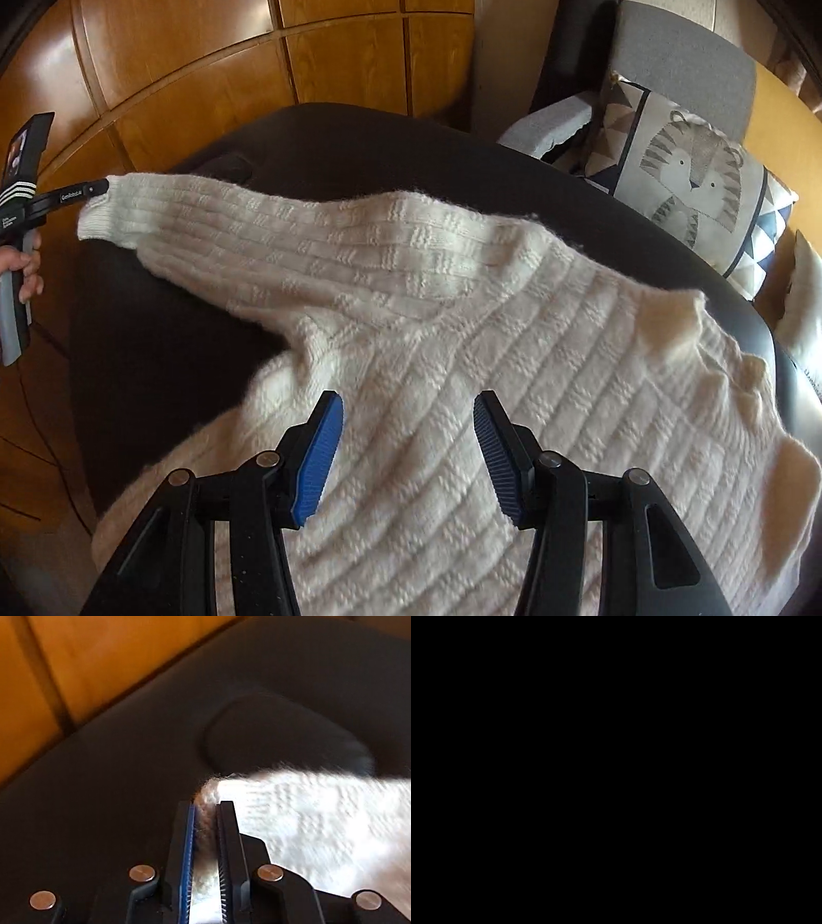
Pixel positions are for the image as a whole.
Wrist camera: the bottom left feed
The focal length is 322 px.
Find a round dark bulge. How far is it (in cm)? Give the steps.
Pixel: (273, 730)
Edges: (204, 733), (351, 734)
Apparent size = sqrt((351 - 204)**2 + (734 - 733)**2) = 147 px
Physical size ~ 13.8 cm
Distance from the camera = focal length * physical size / apparent size = 322 * 13.8 / 147 = 30.2 cm
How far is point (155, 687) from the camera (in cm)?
36.5
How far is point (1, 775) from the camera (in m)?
0.288
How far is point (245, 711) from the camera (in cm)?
31.4
